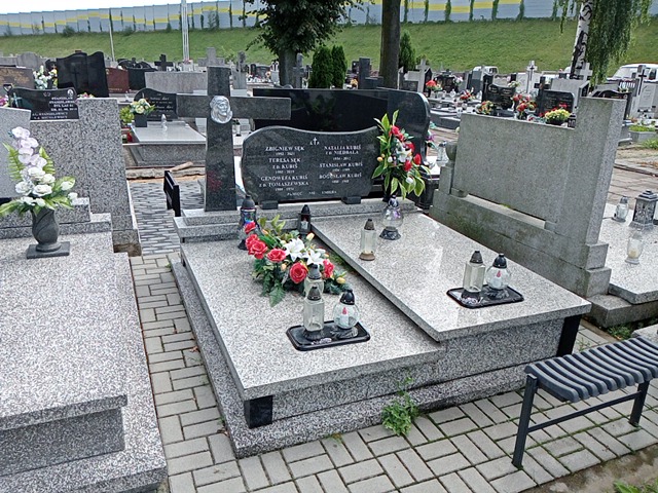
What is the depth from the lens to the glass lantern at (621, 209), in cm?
552.5
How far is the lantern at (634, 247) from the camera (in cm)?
435.7
